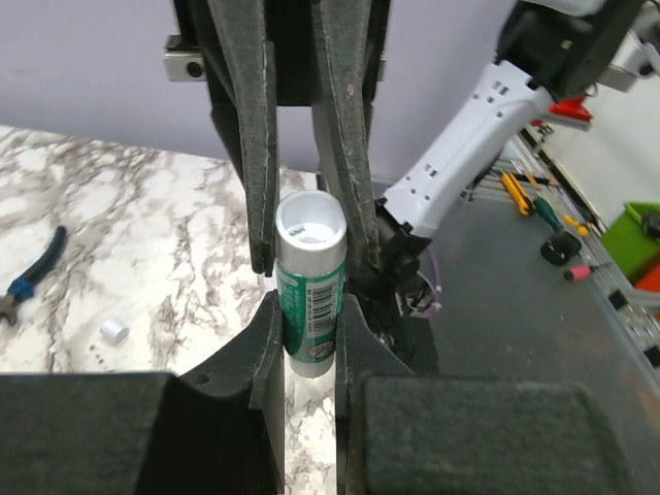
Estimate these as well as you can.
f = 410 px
* **true width of the white-green tube:** 0.02 m
* **which nearer the white-green tube vs the white cap at (113, 329):** the white-green tube
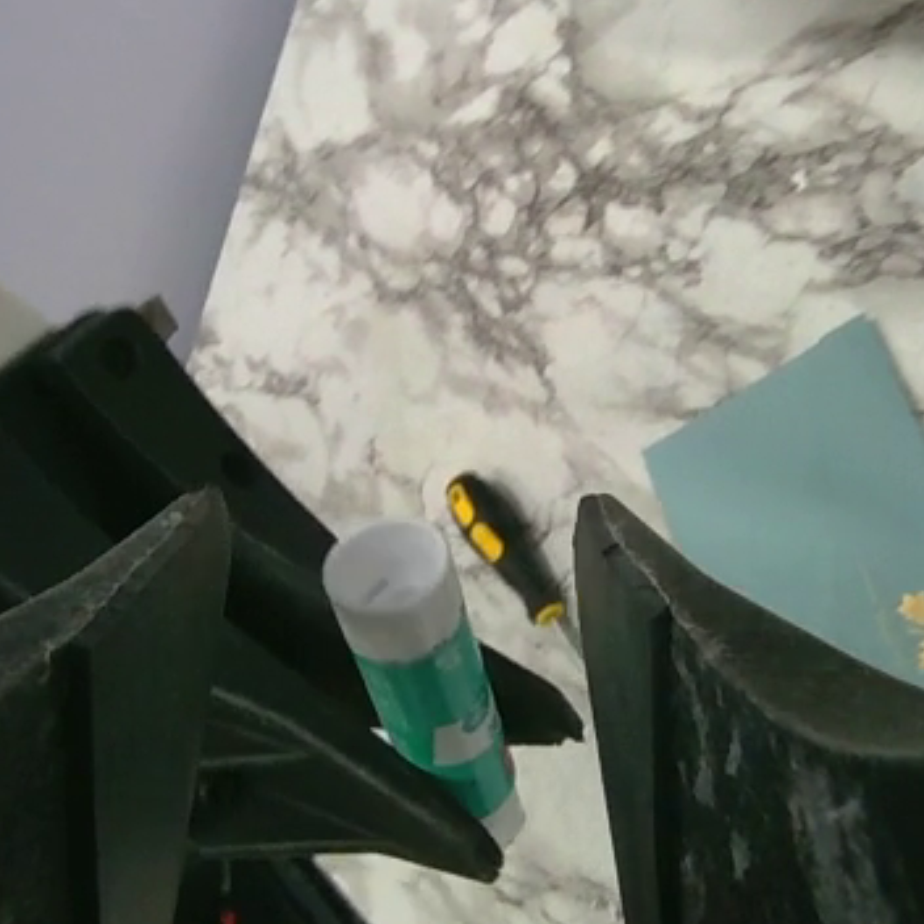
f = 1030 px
* **true width of the green glue stick:** 0.02 m
